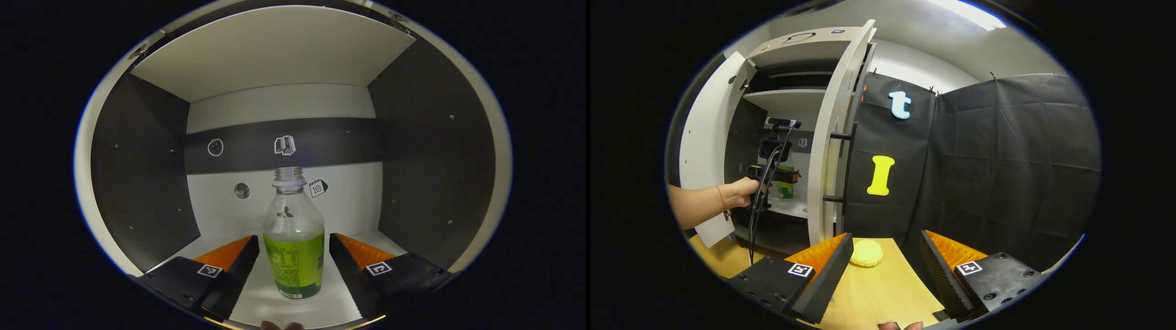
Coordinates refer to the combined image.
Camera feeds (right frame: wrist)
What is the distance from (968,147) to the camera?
0.844 meters

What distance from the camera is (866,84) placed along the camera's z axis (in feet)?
3.360

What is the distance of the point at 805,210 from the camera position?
1.509ft

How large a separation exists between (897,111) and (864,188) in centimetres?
73.5

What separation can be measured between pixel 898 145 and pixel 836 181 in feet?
2.657

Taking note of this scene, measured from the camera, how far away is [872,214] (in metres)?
1.120

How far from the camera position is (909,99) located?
113.8 centimetres

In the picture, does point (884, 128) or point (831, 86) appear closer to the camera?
point (831, 86)

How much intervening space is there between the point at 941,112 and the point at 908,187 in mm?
797

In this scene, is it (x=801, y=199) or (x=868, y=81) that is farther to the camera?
(x=868, y=81)

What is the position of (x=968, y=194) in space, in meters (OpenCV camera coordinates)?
(0.526, 0.182, 0.795)

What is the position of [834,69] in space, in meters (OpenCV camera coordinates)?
(-0.207, -0.470, 0.451)

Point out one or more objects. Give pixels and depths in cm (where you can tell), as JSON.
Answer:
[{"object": "wooden counter", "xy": [883, 293]}, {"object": "bottle", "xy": [786, 188], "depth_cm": 46.5}, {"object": "yellow coaster", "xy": [866, 253], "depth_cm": 58.5}]

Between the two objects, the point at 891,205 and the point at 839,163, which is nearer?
the point at 839,163

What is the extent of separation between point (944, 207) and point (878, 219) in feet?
1.762

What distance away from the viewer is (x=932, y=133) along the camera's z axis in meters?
1.189

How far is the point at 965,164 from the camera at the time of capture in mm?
854

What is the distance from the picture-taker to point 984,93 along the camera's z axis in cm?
72.6
